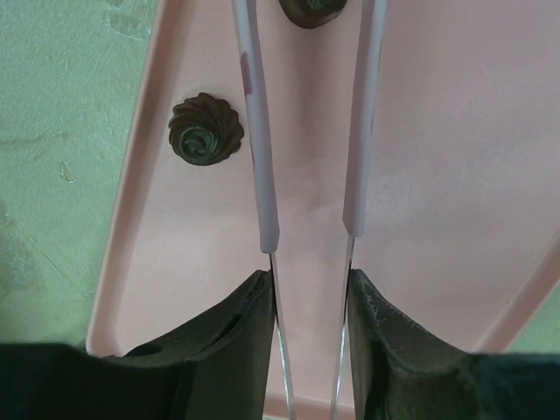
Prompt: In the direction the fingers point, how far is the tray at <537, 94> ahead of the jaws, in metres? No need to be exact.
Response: 0.07

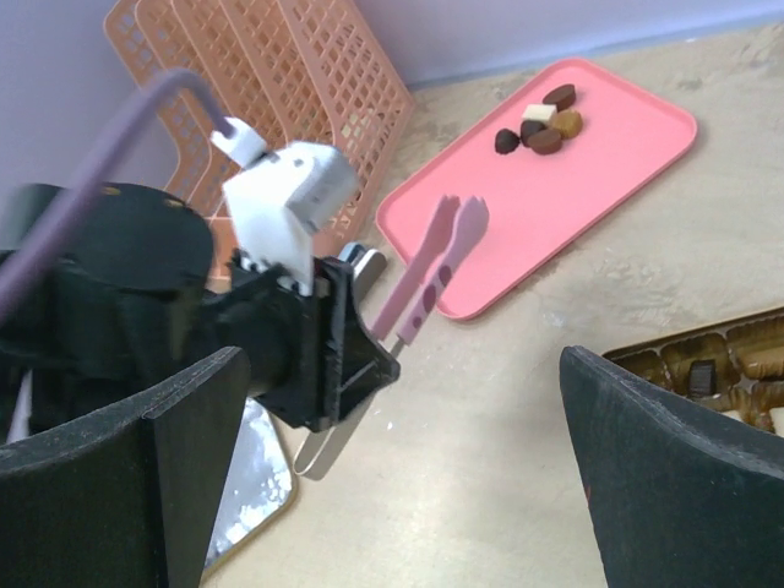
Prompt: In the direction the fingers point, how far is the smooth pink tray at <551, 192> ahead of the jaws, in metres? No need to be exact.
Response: 0.35

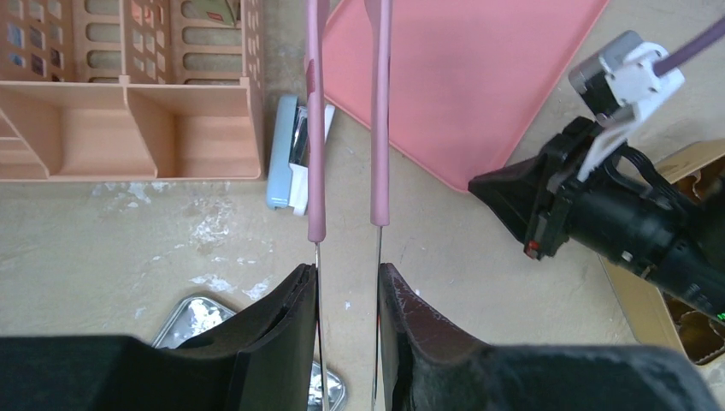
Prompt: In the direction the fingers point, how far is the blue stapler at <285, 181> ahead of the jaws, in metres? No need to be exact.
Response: 0.15

